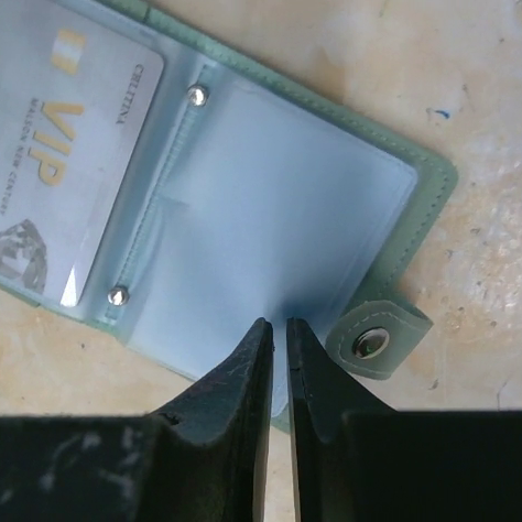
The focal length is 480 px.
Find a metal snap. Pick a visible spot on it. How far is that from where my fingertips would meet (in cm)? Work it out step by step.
Where the fingertips would meet: at (281, 326), depth ≈ 14.9 cm
Metal snap: at (370, 345), depth ≈ 15.0 cm
Forward = object depth − fingertip depth = 15.0 − 14.9 = 0.1 cm
Right of the fingertips ≈ 2.8 cm
Down from the fingertips ≈ 0.6 cm
Straight-line distance = √(forward² + right² + down²) = √(0.1² + 2.8² + 0.6²) = 2.9 cm
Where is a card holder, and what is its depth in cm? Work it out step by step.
Location: (172, 197)
Opposite edges: (102, 328), (239, 54)
Apparent size = √((239 − 102)² + (328 − 54)²) = 306 px
Physical size ≈ 10.3 cm
Distance = focal length × physical size ÷ apparent size = 480 × 10.3 ÷ 306 = 16.2 cm
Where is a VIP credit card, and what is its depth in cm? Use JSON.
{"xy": [58, 76], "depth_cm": 14.2}
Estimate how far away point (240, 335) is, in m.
0.158
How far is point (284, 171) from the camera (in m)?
0.142
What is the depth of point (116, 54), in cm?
13.8
